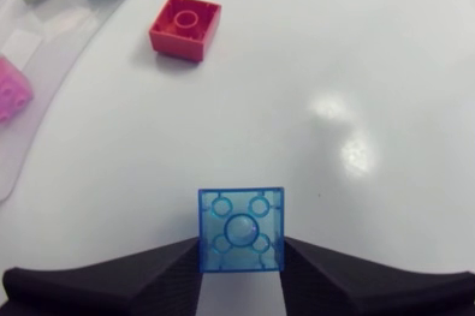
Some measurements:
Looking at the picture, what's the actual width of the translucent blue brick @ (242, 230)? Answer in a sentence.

The translucent blue brick @ (242, 230) is approximately 32 mm in width.

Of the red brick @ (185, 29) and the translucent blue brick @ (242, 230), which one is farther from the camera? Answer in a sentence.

Comparing the translucent blue brick @ (242, 230) with the red brick @ (185, 29), the object at greater depth is the red brick.

